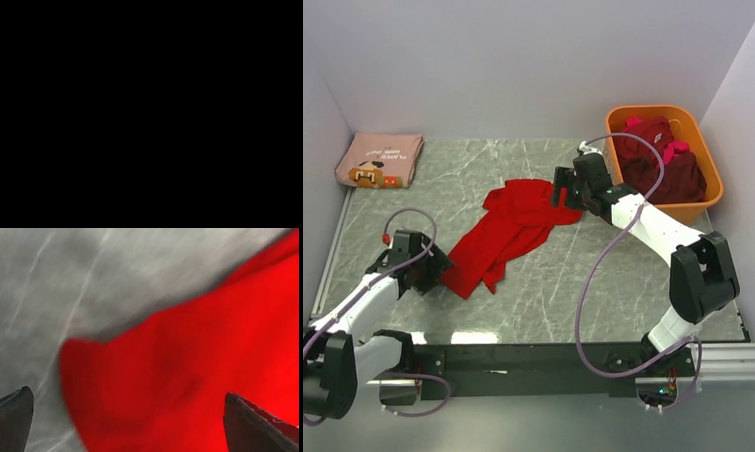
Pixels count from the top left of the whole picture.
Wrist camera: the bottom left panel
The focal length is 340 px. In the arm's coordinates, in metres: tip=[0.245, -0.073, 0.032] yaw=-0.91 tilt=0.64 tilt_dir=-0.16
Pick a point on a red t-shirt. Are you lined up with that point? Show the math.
Red t-shirt: pixel (255, 347)
Where the gripper would land if lowered vertically: (106, 375)
Offset right in the image ≈ 0.084 m
Offset up in the image ≈ 0.003 m
Image right, in the arm's axes = (cos(yaw), sin(yaw)) = (cos(-0.91), sin(-0.91)) = (0.614, -0.790)
Image up, in the arm's axes = (-sin(yaw), cos(yaw)) = (0.790, 0.614)
Move = offset right × image right + offset up × image up = 0.084 × (0.614, -0.790) + 0.003 × (0.790, 0.614) = (0.054, -0.065) m
New position = tip + move = (0.245, -0.073) + (0.054, -0.065) = (0.299, -0.138) m
Distance to move = √(0.054² + (-0.065)²) = 0.085 m
Lined up (within 0.02 m)? 0.085 ≥ 0.02, so no
